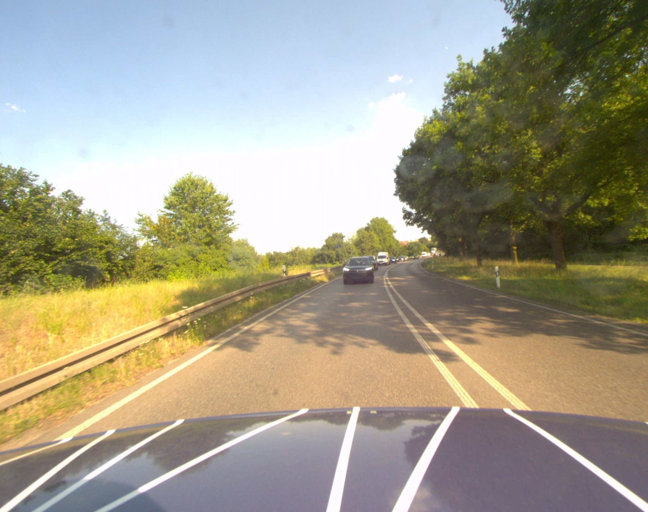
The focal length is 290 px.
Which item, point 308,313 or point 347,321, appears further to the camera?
point 308,313

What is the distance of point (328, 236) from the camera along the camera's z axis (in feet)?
235

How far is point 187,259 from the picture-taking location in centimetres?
2303

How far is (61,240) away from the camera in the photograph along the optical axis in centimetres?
1554

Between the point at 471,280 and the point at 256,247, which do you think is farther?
the point at 256,247

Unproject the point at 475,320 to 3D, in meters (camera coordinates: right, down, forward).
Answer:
(3.89, 1.63, 7.04)

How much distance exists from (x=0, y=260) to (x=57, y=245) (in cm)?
179

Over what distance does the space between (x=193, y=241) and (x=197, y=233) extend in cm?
85

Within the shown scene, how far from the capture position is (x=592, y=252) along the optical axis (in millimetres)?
28743

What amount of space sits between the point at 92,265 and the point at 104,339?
13.7 metres

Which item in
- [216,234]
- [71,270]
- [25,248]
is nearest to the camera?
[25,248]

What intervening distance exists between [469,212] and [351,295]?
630 inches

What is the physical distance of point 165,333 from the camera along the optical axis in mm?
5991

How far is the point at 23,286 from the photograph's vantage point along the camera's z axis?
14.0 metres

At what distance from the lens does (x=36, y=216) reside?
16.5 m

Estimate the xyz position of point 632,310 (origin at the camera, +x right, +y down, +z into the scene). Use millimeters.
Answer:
(8216, 1459, 6847)

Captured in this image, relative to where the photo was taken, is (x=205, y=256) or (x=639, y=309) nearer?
(x=639, y=309)

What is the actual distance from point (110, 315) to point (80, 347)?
184 centimetres

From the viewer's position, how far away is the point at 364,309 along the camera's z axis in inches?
369

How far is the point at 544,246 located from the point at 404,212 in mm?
23393

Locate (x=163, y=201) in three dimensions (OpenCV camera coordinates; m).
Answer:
(-14.18, -4.87, 28.52)

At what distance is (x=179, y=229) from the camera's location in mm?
27694

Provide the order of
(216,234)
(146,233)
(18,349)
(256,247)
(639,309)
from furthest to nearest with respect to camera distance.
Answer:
1. (256,247)
2. (216,234)
3. (146,233)
4. (639,309)
5. (18,349)
